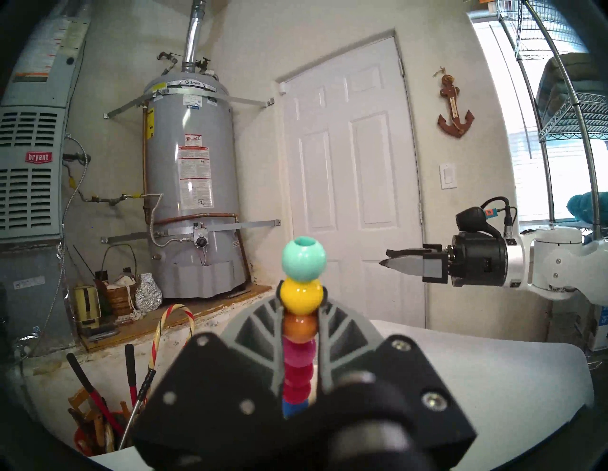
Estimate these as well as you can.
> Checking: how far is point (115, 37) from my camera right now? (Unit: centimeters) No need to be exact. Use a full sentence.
The depth of point (115, 37) is 131 cm.
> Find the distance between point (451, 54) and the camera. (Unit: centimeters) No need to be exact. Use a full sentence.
Measured from the camera, point (451, 54) is 92 cm away.
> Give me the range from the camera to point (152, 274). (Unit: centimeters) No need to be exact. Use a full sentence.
The range from the camera to point (152, 274) is 134 cm.
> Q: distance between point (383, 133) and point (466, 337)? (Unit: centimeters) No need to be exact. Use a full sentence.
A string stretched from point (383, 133) to point (466, 337) would measure 107 cm.
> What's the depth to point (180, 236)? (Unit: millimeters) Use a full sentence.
From the lens, point (180, 236) is about 1280 mm away.
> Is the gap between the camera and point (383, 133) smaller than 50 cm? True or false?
false
